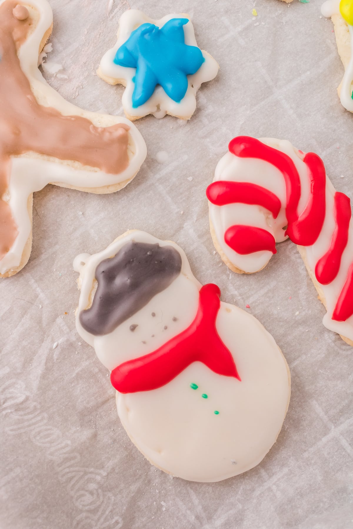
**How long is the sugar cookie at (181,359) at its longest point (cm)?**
About 9.0 cm

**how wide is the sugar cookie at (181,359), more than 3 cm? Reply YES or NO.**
YES

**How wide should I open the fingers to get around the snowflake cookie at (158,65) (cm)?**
About 4.2 cm

